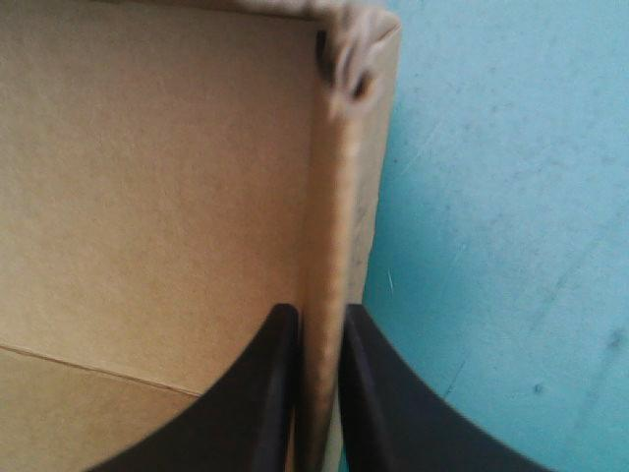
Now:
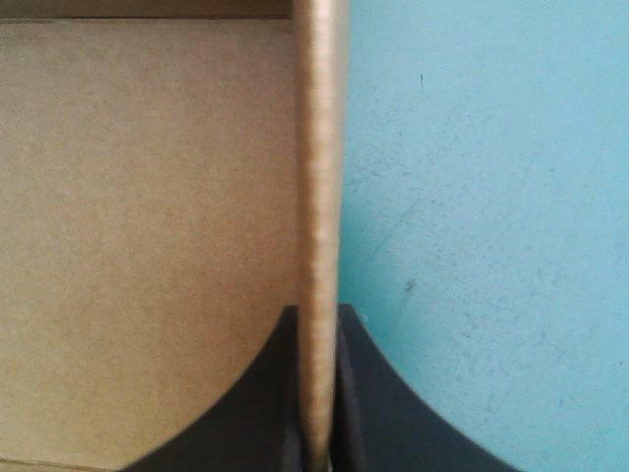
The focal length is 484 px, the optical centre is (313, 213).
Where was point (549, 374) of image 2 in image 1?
out of view
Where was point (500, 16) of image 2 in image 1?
out of view
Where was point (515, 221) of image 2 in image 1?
out of view
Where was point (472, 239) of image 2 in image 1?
out of view
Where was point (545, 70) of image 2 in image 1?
out of view
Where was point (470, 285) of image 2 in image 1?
out of view
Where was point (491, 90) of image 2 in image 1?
out of view
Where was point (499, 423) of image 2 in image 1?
out of view
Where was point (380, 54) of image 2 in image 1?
out of view
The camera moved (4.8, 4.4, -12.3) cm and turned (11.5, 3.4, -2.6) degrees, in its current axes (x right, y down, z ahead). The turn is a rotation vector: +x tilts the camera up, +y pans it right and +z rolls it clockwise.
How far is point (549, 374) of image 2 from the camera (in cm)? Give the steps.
Same point in image 1: out of view, so can't triangulate
Depth ≈ 30.0 cm
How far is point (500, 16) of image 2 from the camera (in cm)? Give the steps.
Same point in image 1: out of view, so can't triangulate
Depth ≈ 33.6 cm
